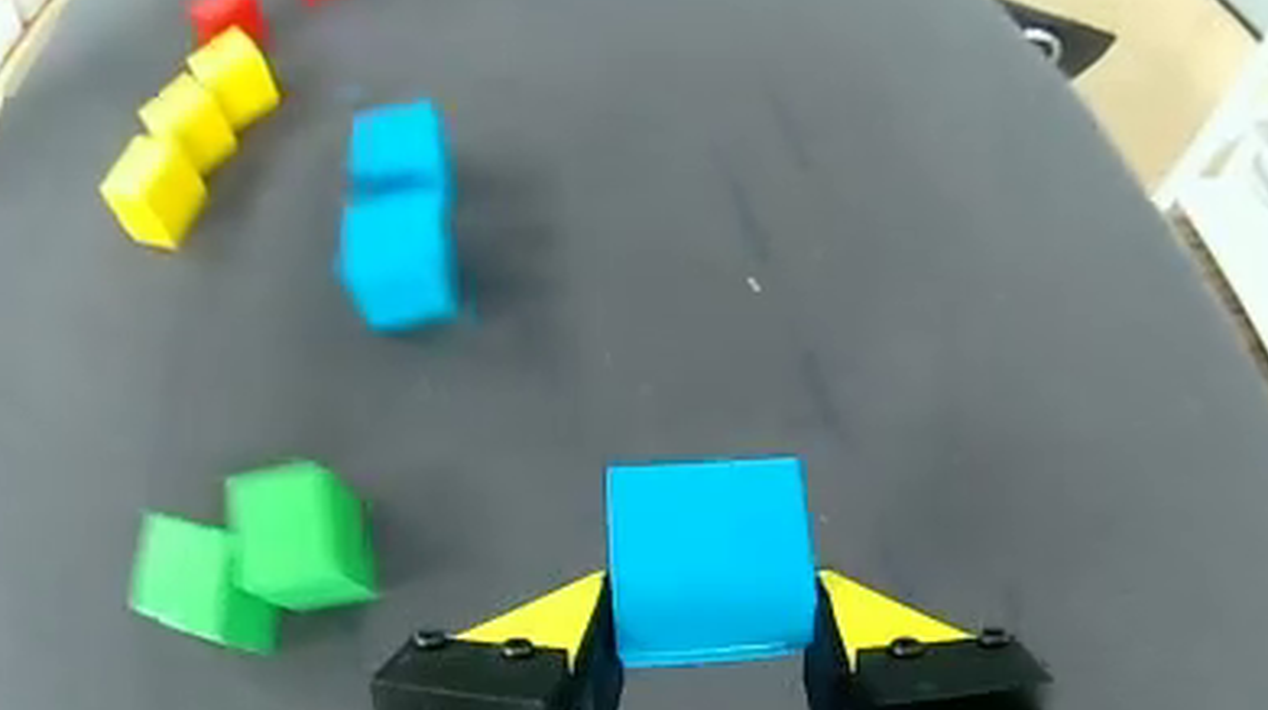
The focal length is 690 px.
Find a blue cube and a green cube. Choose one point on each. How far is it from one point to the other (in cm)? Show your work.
Blue cube: at (711, 568), depth ≈ 9.6 cm
Green cube: at (186, 591), depth ≈ 12.5 cm
Gap across the image ≈ 14.2 cm
Depth gap = 12.5 - 9.6 = 2.9 cm
Total distance = √(gap across the image² + depth gap²) = √(14.2² + 2.9²) = 14.5 cm
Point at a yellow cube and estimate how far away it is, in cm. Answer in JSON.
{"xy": [231, 63], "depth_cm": 22.5}
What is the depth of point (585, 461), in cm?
19.4
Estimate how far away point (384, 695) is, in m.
0.063
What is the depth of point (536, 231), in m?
0.235
